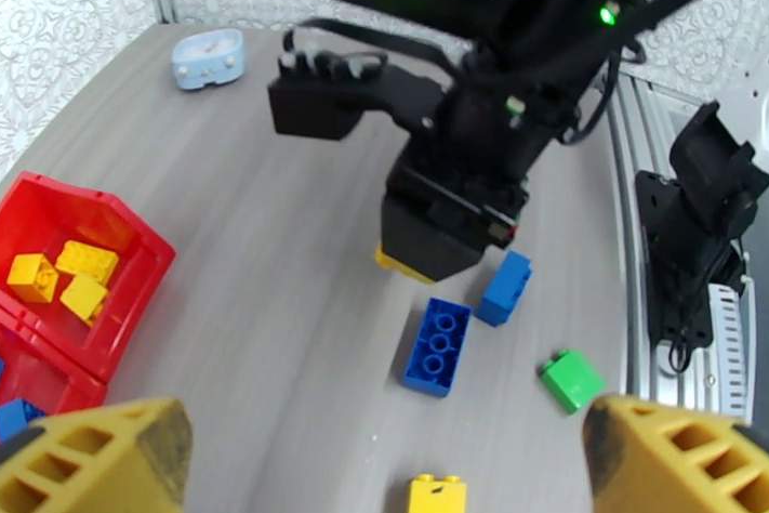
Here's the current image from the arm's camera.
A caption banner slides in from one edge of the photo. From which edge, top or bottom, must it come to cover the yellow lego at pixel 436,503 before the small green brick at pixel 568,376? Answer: bottom
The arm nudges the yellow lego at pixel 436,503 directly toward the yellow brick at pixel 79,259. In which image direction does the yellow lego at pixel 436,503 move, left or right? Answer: left
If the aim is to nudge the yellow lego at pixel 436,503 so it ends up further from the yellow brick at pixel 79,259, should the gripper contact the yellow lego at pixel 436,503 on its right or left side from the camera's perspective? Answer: left
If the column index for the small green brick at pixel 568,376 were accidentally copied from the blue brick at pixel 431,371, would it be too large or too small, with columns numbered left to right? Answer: too small
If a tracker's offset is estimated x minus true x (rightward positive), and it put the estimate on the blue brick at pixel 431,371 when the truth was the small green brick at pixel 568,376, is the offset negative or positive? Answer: negative
